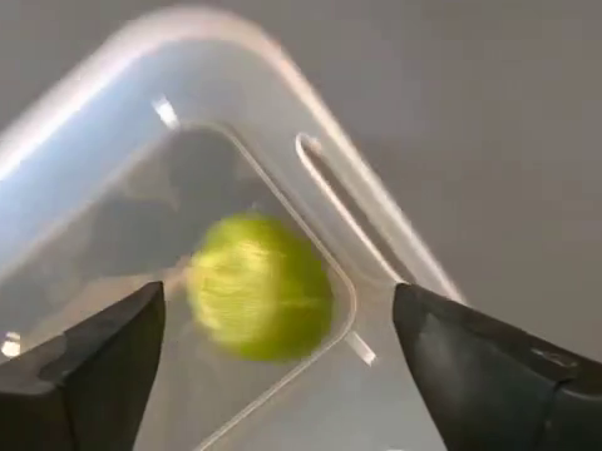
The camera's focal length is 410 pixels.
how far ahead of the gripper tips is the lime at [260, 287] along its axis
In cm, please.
3.3 centimeters forward.
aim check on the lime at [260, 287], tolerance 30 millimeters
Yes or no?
yes
